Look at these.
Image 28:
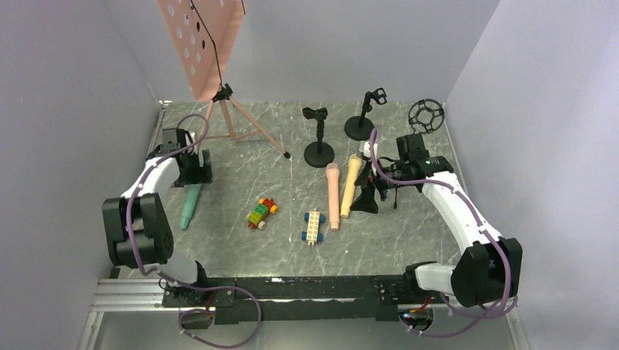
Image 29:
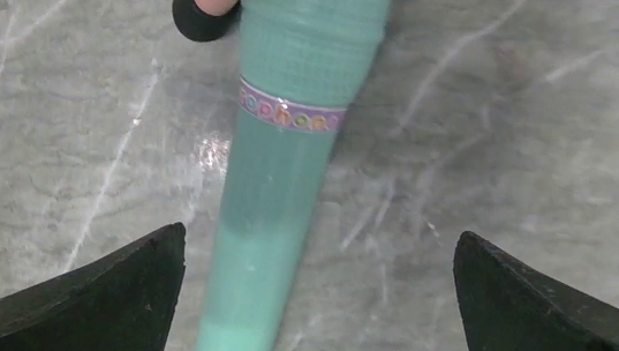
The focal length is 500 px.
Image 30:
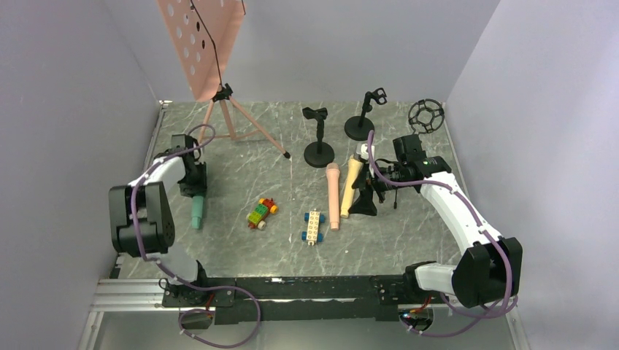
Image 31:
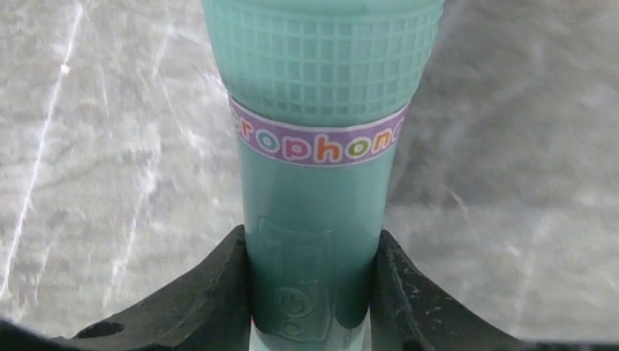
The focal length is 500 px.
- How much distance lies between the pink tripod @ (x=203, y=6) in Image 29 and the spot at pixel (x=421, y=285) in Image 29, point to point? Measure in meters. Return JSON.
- {"value_m": 0.146}
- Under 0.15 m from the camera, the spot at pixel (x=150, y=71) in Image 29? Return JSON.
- {"value": false}
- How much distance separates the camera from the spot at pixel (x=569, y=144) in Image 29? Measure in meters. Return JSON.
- {"value_m": 0.191}
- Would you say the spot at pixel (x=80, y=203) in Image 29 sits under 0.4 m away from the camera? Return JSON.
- {"value": true}
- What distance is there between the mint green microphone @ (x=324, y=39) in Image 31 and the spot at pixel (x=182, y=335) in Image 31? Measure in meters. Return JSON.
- {"value_m": 0.049}
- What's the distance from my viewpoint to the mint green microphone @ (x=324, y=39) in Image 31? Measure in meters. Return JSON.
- {"value_m": 0.077}
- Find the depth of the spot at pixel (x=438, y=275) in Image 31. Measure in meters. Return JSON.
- {"value_m": 0.178}
